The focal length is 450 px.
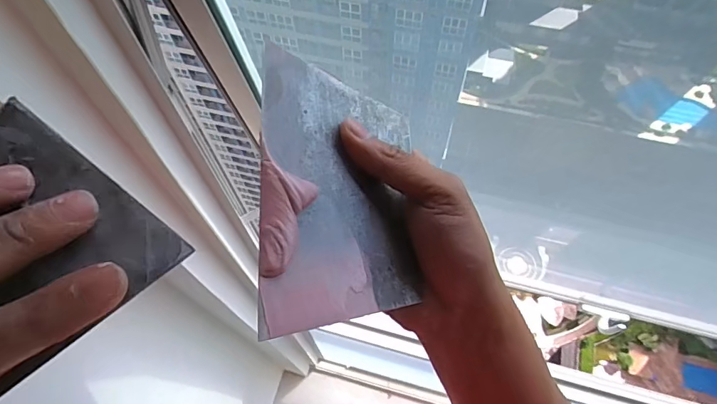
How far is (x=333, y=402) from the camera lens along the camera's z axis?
1.84 meters

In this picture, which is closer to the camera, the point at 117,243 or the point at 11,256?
the point at 11,256

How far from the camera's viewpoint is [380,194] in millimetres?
253

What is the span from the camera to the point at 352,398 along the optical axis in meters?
1.82

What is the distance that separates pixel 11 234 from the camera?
0.14 meters

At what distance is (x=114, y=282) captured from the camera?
0.472ft

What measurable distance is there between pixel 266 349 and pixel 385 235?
1.72 meters

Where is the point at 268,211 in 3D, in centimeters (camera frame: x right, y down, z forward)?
(-3.9, 0.4, 20.0)

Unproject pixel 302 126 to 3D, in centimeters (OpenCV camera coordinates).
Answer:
(-2.9, -3.8, 23.0)

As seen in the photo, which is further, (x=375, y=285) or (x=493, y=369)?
(x=493, y=369)

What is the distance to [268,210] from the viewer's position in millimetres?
200

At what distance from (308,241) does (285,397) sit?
1847 mm

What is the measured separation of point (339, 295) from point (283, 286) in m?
0.03

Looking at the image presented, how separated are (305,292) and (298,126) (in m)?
0.08

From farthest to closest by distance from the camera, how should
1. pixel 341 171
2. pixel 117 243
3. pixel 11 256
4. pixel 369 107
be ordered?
pixel 369 107 > pixel 341 171 > pixel 117 243 > pixel 11 256

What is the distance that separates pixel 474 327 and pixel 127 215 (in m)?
0.19

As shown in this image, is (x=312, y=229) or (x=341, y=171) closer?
(x=312, y=229)

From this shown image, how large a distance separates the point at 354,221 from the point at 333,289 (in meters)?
0.04

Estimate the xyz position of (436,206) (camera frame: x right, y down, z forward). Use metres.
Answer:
(0.040, 0.003, 0.233)

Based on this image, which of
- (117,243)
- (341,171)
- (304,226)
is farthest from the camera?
(341,171)

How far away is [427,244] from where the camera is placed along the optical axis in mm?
241

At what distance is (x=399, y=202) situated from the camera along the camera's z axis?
0.848 feet

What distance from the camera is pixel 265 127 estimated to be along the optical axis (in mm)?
215
